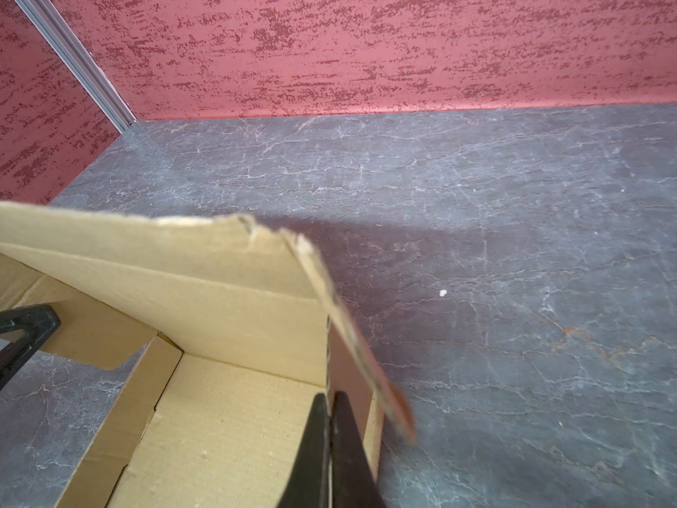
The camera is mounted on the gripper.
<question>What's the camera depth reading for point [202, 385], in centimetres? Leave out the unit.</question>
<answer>24.9</answer>
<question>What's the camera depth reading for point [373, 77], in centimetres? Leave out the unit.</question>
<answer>43.6</answer>
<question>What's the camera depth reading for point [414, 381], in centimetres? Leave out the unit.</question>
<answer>23.1</answer>
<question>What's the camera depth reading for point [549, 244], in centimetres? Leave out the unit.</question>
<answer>27.6</answer>
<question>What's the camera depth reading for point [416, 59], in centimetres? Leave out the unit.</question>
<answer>40.2</answer>
